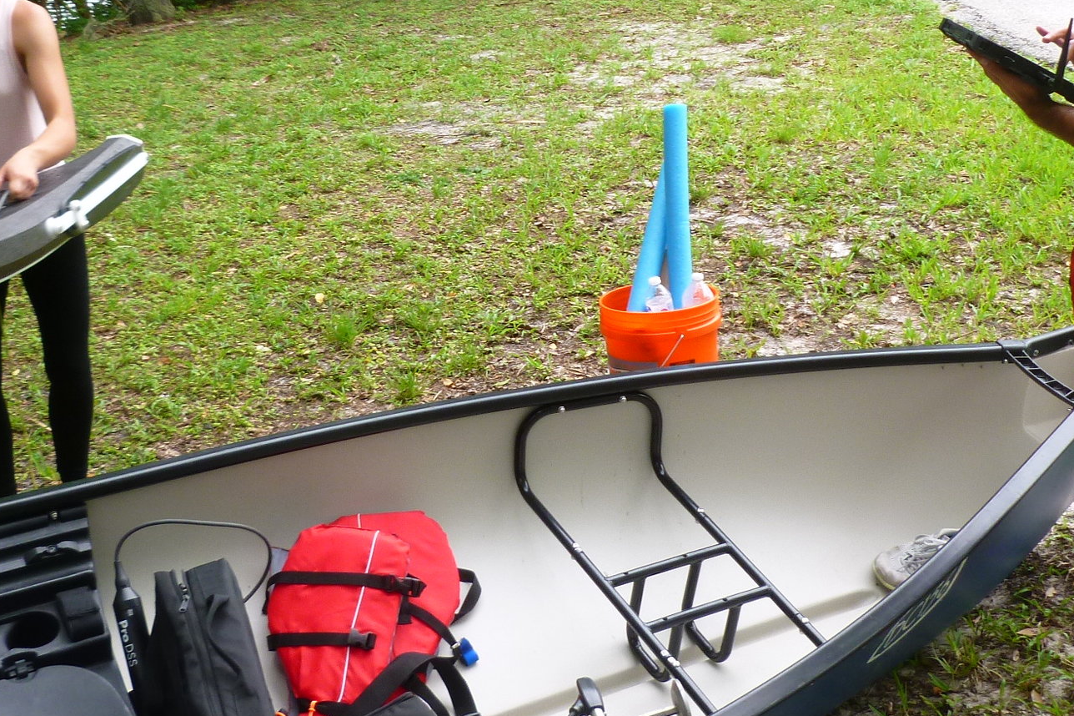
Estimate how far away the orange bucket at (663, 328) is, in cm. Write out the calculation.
Opposite edges: (600, 327), (719, 327)
Physical size: about 37.2 cm
Size in pixels = 719 - 600 = 119 px
Focal length: about 1340 px
Distance from the camera = focal length * physical size / size in pixels = 1340 * 37.2 / 119 = 418.9 cm
